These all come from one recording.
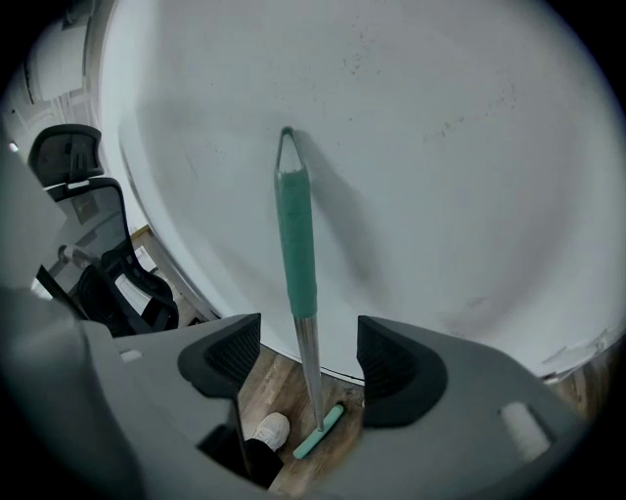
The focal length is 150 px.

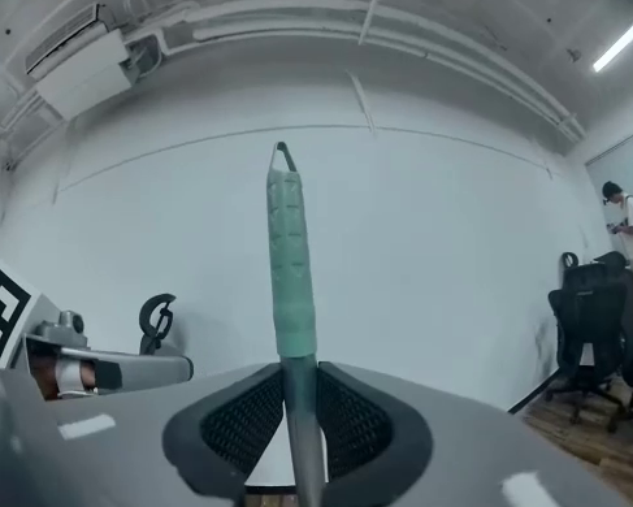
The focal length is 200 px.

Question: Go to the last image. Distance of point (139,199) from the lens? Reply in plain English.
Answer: It's about 0.918 metres away.

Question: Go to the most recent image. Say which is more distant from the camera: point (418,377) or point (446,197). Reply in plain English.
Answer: The farther one is point (446,197).

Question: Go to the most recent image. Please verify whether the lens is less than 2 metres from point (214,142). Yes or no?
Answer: Yes

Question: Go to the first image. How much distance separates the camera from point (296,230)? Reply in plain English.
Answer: It's 0.079 metres away.

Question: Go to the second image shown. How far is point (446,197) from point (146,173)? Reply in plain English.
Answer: 1.896 metres

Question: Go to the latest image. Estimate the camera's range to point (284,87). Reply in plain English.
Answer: Around 1.213 metres.

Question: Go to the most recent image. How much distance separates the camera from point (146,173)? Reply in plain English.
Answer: Approximately 0.960 metres.

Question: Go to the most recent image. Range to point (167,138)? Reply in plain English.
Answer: It's about 1.030 metres away.

